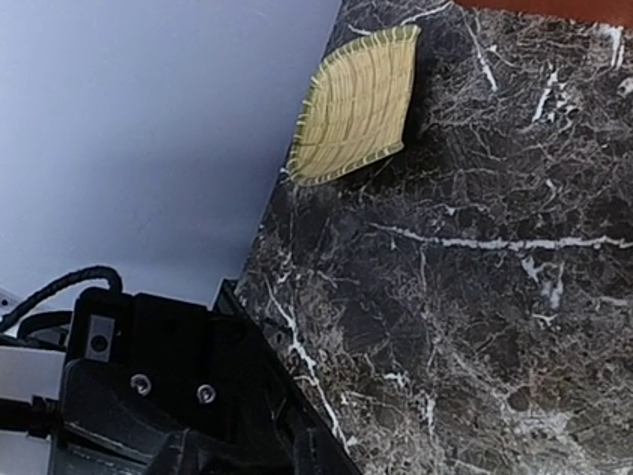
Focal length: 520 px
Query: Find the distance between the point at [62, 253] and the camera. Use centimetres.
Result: 66.4 centimetres
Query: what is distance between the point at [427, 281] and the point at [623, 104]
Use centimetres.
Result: 19.6 centimetres
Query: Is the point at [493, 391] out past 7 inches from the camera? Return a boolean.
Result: true
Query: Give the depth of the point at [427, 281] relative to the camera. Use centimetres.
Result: 39.7 centimetres
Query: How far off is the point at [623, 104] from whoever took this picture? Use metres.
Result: 0.274 metres
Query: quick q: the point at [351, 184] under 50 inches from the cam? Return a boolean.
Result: true
